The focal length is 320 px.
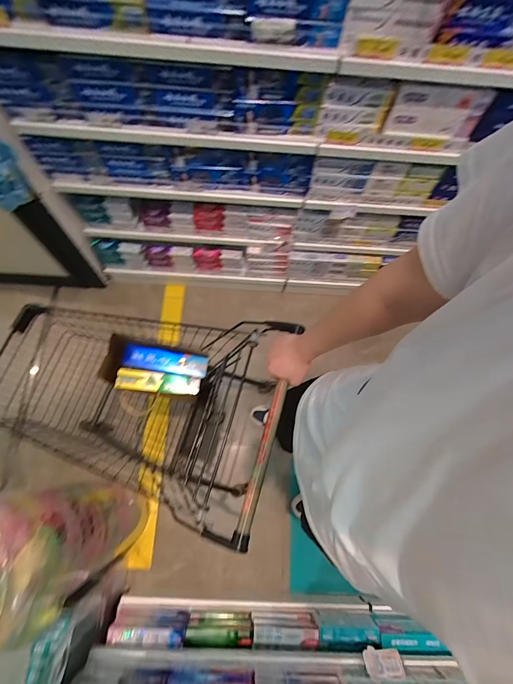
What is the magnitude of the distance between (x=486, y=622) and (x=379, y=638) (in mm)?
1099

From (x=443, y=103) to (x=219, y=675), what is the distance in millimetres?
1666

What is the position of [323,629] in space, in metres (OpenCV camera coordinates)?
(0.214, 0.911, 1.029)

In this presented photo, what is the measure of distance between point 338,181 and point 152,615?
1.569 m

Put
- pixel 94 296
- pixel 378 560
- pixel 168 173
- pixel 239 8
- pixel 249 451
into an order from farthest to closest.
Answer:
1. pixel 94 296
2. pixel 249 451
3. pixel 168 173
4. pixel 239 8
5. pixel 378 560

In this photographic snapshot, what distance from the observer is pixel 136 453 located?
105.2 cm

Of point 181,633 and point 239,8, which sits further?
point 181,633

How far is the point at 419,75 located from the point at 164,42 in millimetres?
647

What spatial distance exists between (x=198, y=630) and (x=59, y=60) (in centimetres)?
165.8

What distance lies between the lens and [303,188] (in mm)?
1148

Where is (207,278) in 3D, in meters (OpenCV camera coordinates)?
(-0.243, -0.314, 1.604)

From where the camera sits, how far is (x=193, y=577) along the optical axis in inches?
48.67

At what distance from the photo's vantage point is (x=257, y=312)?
1763mm

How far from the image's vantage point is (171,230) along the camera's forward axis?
1.382 meters

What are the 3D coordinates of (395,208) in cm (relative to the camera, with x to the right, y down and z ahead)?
(53.0, -50.7, 123.8)

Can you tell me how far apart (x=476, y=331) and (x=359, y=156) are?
99.0cm

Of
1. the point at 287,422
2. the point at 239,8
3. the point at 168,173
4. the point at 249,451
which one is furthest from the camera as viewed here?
the point at 249,451

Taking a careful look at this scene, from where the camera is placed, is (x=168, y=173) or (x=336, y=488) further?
(x=168, y=173)

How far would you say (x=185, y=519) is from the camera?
648 millimetres

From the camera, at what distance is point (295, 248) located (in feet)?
4.720

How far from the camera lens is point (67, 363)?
1104mm

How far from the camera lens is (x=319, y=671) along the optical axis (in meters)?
0.885

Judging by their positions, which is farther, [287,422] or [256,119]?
[287,422]
